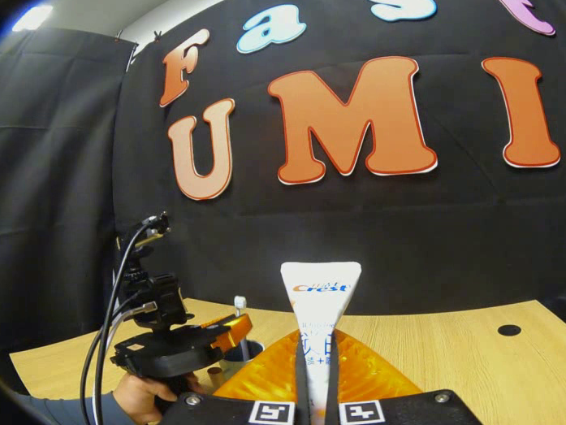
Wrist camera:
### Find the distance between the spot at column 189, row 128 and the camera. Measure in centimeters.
79.5

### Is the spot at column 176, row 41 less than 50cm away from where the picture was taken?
no

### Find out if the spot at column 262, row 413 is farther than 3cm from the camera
yes

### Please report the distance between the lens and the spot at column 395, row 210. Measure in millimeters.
524

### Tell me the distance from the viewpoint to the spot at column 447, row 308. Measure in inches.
19.7

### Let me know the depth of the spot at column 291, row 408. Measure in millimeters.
59

